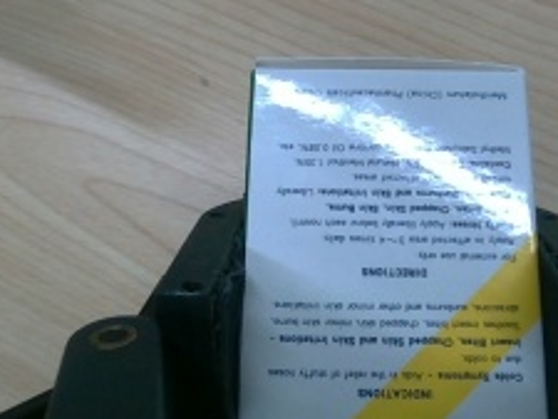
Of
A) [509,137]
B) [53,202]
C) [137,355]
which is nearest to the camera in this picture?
[137,355]

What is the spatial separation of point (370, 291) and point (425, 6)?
10.9cm

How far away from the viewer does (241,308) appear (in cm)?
8.3

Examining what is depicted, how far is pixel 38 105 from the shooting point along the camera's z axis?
0.155m

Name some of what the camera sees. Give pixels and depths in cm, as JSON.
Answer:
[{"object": "small printed carton", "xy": [395, 269], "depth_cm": 8.2}]

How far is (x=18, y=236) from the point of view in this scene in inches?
5.71

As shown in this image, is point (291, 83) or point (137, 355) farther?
point (291, 83)

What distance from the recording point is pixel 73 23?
0.531 feet

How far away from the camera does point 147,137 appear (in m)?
0.150

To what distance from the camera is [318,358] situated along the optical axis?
80mm

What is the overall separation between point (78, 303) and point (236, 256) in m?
0.071

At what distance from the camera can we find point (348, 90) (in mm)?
90

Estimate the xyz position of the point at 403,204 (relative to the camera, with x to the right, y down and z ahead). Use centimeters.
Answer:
(2.0, -0.1, 8.4)

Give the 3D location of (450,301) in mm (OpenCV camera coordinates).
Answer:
(26, 14, 80)

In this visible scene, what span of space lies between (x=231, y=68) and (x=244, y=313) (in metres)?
0.091

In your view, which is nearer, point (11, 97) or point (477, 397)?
point (477, 397)

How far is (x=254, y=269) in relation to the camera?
0.280ft
